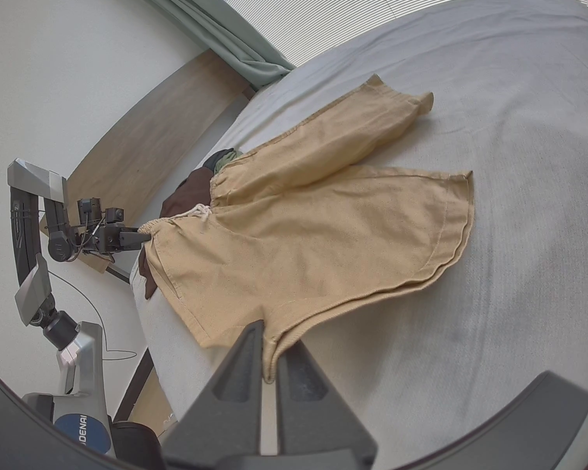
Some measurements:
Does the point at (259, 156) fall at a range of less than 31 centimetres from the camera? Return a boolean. False
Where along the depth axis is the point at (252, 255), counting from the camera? It's 27.1 centimetres away.
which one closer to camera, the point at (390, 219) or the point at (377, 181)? Looks like the point at (390, 219).
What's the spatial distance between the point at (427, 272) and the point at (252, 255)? I'd say 20.4 centimetres.
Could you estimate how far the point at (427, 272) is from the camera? Roughly 13.9 centimetres.
